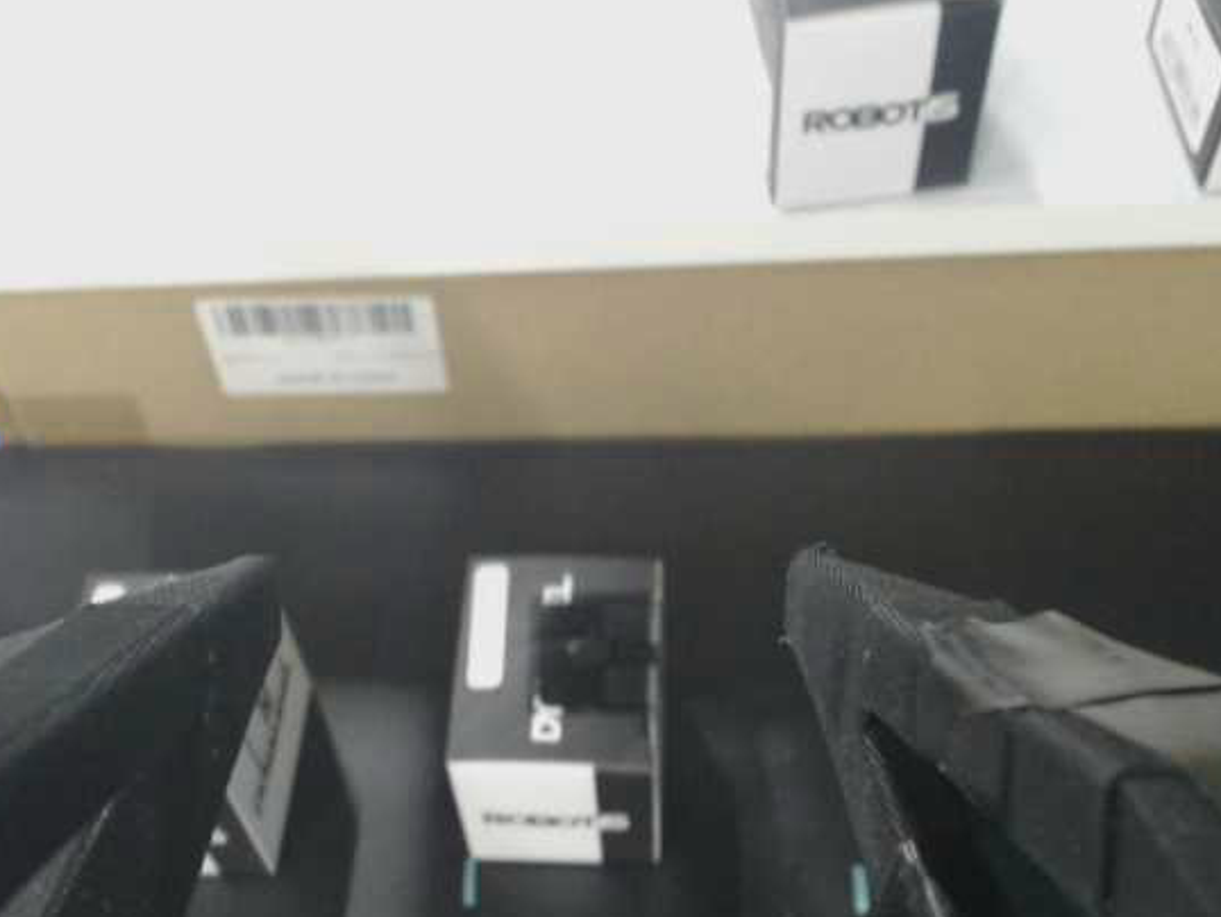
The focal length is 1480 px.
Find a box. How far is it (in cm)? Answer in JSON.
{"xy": [877, 71], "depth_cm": 32.6}
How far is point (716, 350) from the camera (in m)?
0.428
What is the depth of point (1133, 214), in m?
0.353
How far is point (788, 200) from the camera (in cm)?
35.4
